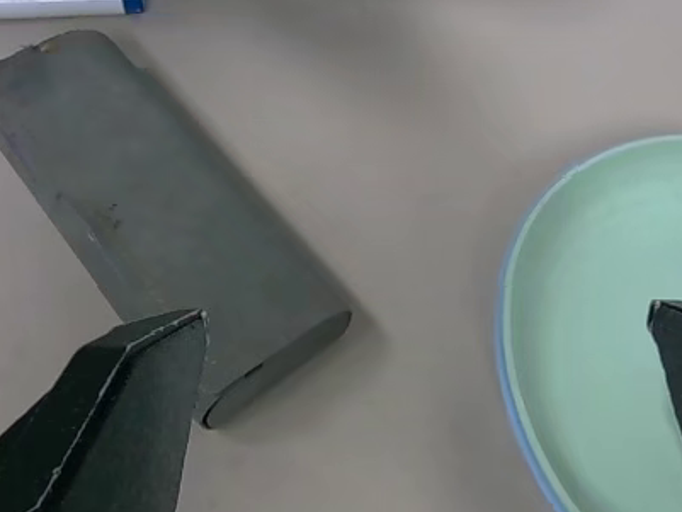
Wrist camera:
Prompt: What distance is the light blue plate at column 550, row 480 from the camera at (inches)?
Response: 7.5

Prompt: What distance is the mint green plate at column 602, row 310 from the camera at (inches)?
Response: 9.4

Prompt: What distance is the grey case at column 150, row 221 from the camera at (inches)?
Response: 8.9

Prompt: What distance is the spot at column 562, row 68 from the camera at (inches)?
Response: 12.0

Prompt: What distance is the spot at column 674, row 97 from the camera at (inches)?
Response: 12.0

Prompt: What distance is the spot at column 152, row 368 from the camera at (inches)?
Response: 3.2

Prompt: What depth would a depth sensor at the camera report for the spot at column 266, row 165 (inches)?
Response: 10.6

